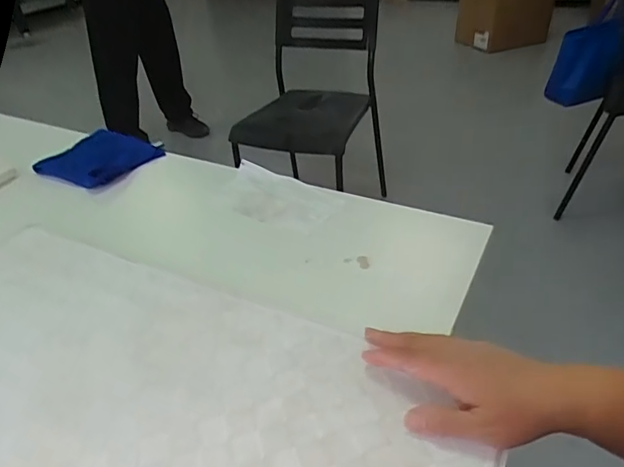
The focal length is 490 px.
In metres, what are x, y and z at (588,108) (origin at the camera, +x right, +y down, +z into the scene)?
(1.236, -0.559, 2.186)

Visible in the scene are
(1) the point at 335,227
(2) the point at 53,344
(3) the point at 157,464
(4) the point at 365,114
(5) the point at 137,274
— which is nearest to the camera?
(3) the point at 157,464

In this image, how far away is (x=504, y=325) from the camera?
1.629 m

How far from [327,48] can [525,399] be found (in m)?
1.647

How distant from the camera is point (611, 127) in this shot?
1.494 meters

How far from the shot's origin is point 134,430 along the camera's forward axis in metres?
0.373

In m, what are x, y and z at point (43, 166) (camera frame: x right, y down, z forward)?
(-0.404, -0.100, 0.735)

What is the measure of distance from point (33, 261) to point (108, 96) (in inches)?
76.54

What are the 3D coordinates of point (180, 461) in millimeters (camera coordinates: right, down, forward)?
(-95, 165, 352)

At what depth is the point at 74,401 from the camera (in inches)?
15.62

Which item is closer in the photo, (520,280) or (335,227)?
(335,227)

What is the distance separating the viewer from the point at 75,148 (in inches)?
30.81

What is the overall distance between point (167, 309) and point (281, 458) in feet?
0.637

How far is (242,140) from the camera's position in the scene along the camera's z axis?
155.0cm

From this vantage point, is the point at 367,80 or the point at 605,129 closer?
the point at 605,129

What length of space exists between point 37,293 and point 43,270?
3.7cm

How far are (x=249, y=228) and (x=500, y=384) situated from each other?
361 millimetres

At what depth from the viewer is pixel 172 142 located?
8.791 ft

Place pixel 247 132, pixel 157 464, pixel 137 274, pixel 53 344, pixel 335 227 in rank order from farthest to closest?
pixel 247 132 → pixel 335 227 → pixel 137 274 → pixel 53 344 → pixel 157 464

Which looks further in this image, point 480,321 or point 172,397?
point 480,321

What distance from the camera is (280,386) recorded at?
1.294 feet

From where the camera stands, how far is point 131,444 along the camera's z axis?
14.36 inches

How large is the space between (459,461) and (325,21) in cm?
174.5
